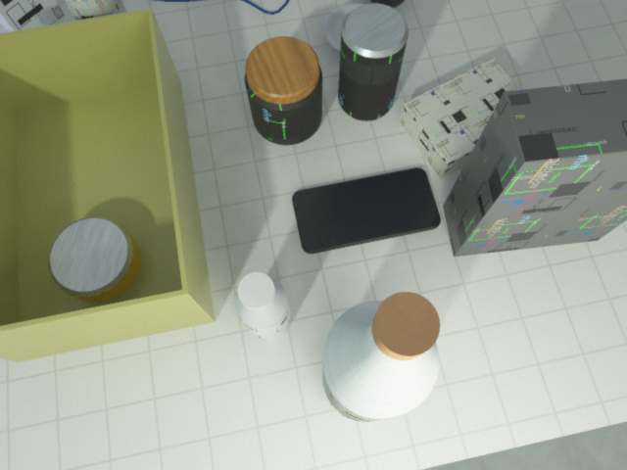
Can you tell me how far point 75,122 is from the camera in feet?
2.08

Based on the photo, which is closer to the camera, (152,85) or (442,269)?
(442,269)

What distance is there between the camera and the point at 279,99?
21.16 inches

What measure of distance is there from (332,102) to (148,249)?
271mm

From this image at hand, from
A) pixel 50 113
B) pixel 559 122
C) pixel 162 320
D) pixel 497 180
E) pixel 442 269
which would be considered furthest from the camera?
pixel 50 113

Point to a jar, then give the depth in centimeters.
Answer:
(284,90), 53.5 centimeters

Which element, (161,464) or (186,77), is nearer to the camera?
(161,464)

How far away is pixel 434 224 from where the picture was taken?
57.9cm

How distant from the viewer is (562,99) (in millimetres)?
391

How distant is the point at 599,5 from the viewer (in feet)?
2.25

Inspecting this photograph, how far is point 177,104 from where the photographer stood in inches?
23.34

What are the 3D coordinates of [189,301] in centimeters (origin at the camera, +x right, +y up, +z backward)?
(-10.6, -5.6, -46.2)

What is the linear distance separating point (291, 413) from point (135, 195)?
290 millimetres

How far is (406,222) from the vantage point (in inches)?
22.83

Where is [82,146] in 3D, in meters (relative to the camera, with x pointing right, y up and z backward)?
(-0.265, 0.102, -0.623)

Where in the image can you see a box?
(455,115)

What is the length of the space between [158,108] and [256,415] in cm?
36.7

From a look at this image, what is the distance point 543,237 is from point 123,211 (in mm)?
443

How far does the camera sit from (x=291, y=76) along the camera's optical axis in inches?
21.29
